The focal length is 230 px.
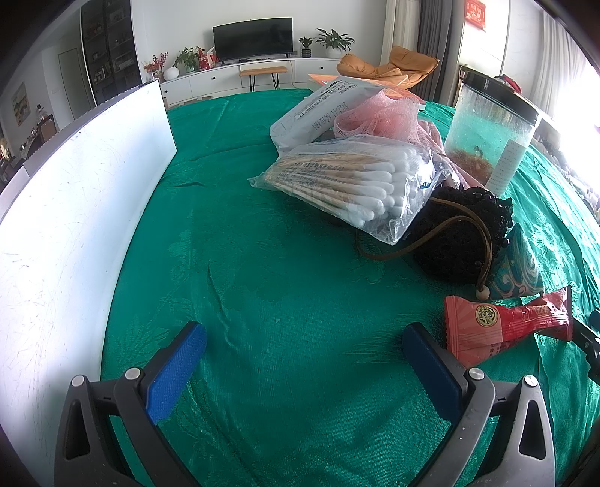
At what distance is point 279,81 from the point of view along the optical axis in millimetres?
2008

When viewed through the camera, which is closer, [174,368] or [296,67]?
[174,368]

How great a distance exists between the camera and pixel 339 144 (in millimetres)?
127

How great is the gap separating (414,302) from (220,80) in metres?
2.849

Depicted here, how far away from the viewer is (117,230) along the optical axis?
12.5 cm

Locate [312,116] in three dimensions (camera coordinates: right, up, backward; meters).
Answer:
(0.008, 0.131, -0.186)

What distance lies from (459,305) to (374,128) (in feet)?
0.483

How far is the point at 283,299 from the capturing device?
4.81 inches

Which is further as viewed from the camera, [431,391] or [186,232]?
[186,232]

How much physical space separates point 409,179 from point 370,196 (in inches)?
0.79

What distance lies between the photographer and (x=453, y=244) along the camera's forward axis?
10.5cm

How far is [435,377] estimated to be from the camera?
2.78 inches

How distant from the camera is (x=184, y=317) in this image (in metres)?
0.114

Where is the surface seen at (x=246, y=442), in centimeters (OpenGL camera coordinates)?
(-2.6, -8.4, -7.8)

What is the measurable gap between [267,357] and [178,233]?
0.109 metres

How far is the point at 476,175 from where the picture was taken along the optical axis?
162 millimetres

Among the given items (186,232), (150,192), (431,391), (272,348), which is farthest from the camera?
(150,192)
